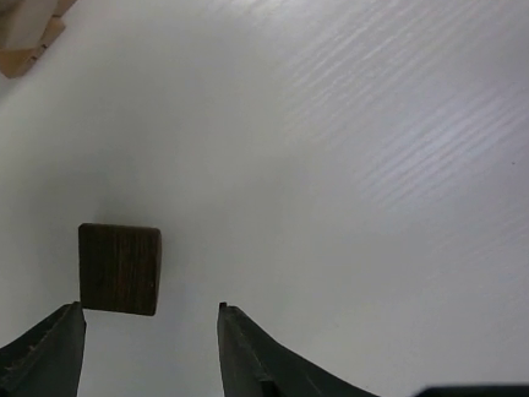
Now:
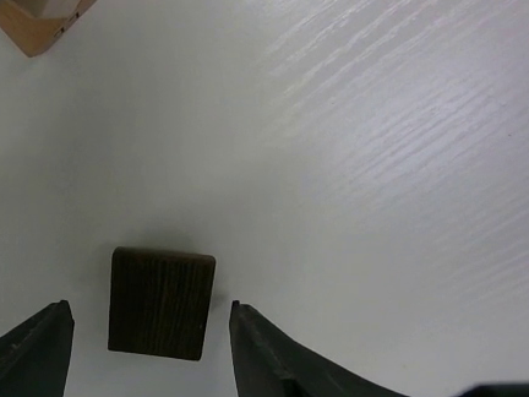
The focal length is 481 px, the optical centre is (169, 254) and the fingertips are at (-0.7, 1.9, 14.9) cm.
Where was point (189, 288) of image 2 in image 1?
[139, 253]
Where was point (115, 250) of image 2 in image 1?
[80, 227]
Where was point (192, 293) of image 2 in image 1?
[142, 257]
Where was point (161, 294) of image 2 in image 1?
[117, 260]
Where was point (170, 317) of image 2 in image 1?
[127, 278]
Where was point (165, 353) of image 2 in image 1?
[125, 309]
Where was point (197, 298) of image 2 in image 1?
[147, 261]
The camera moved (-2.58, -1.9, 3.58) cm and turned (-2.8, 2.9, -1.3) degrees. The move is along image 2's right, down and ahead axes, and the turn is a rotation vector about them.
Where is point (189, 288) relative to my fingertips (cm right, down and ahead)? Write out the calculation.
Match in image 1: (139, 253)
Lens distortion: small
Corrected for the turn = (139, 253) rotated by (2.8, -2.9, 1.3) degrees = (115, 228)
Shift in x = 115 - 189 = -74 px
Pixels from centre = 115 - 169 = -54 px
Depth = (focal length * move right - pixels from centre * move ahead) / shift = (481 * (-2.58) - (-54) * 3.58) / (-74) = (-1240.98 - (-193.32)) / (-74) = -1047.66 / (-74) = 14.2 cm
Right of the camera = (x - centre x) * depth / focal length = (189 - 169) * 14.2 / 481 = 0.6 cm
Down from the camera = (y - centre y) * depth / focal length = (288 - 254) * 14.2 / 481 = 1.0 cm
From the fingertips = (right, down, depth) - fingertips = (0.6, 1.0, 14.2) - (-0.7, 1.9, 14.9) = (1.3, -0.9, -0.7) cm
Between the fingers? maybe
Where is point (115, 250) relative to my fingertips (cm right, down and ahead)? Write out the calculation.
Match in image 1: (80, 227)
Lens distortion: small
Corrected for the turn = (80, 227) rotated by (2.8, -2.9, 1.3) degrees = (55, 201)
Shift in x = 55 - 115 = -60 px
Pixels from centre = 55 - 169 = -114 px
Depth = (focal length * move right - pixels from centre * move ahead) / shift = (481 * (-2.58) - (-114) * 3.58) / (-60) = (-1240.98 - (-408.12)) / (-60) = -832.86 / (-60) = 13.9 cm
Right of the camera = (x - centre x) * depth / focal length = (115 - 169) * 13.9 / 481 = -1.6 cm
Down from the camera = (y - centre y) * depth / focal length = (250 - 254) * 13.9 / 481 = -0.1 cm
From the fingertips = (right, down, depth) - fingertips = (-1.6, -0.1, 13.9) - (-0.7, 1.9, 14.9) = (-0.9, -2.0, -1.0) cm
Between the fingers? no
